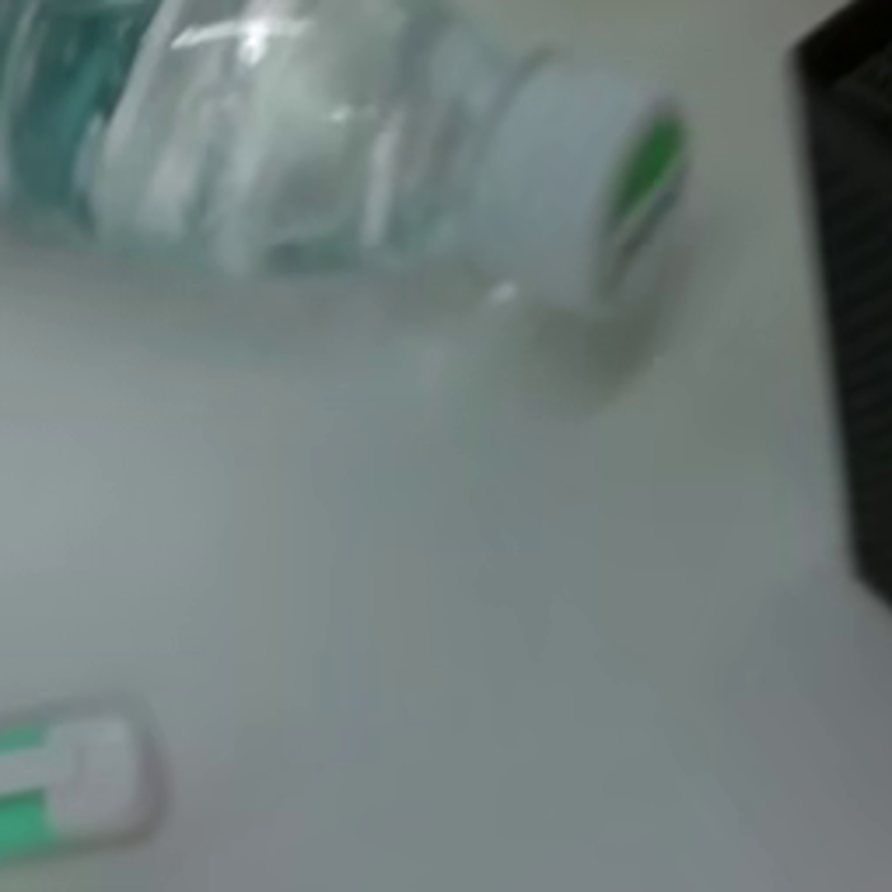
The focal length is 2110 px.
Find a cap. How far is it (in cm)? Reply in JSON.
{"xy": [582, 176], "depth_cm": 27.1}
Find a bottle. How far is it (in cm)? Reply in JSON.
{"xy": [106, 29], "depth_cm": 28.5}
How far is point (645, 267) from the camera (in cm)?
29.3
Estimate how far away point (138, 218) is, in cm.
29.6
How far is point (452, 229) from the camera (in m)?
0.287
